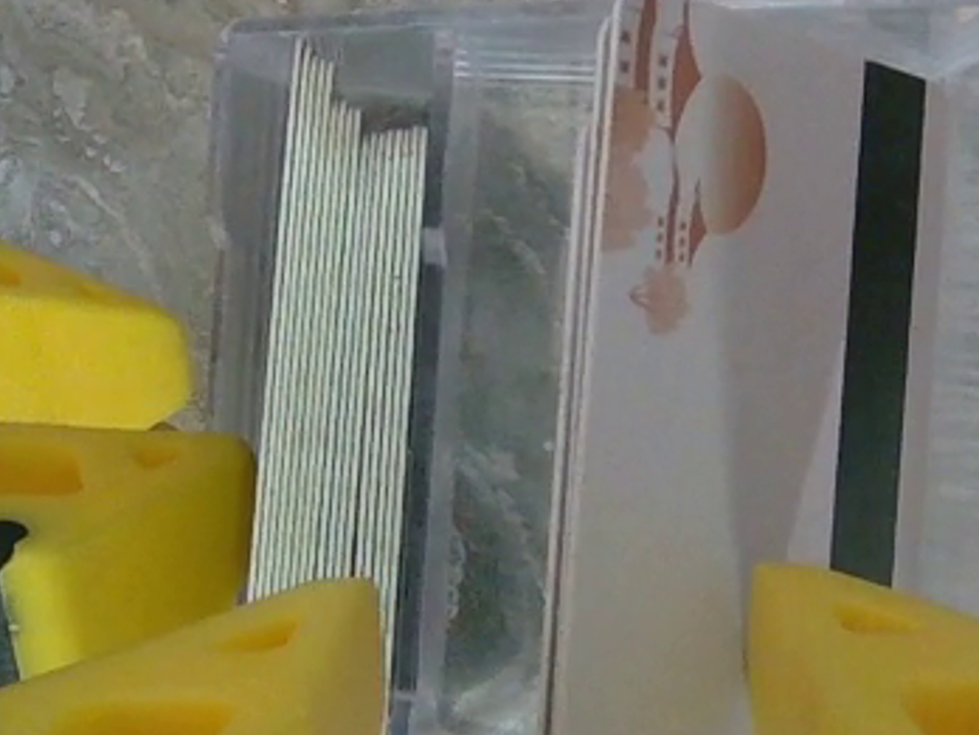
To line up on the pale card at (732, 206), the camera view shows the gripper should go up.
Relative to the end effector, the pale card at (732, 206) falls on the right.
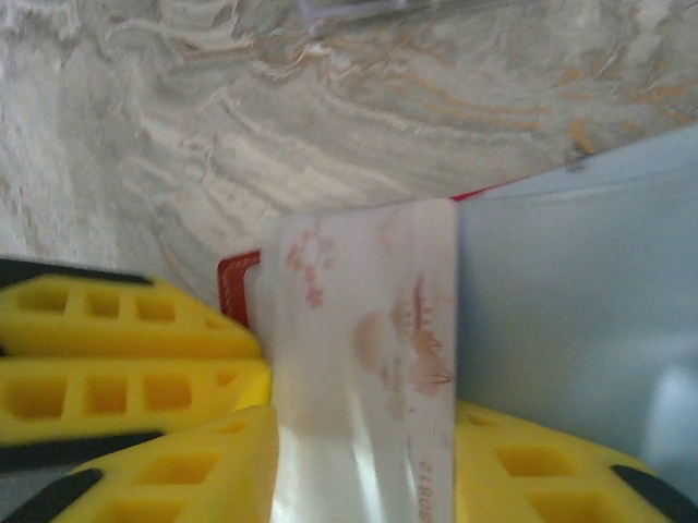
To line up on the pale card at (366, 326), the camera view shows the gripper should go up.
